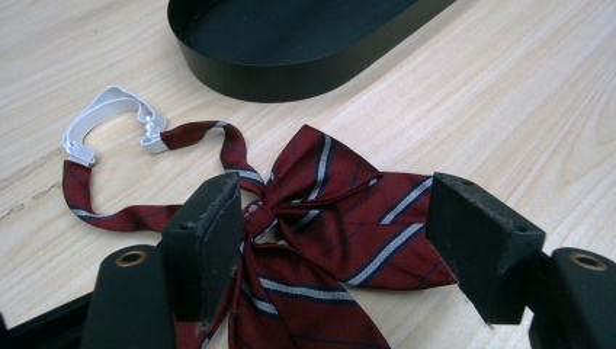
- the white clasp @ [100, 111] distance from lens: 0.202m
- which farther the surface at [15, 199] vs the surface at [411, 275]: the surface at [15, 199]
- camera-to-surface at [467, 169] distance: 0.175m
- estimated 3D distance, the white clasp @ [100, 111] to the surface at [411, 275]: 0.209m
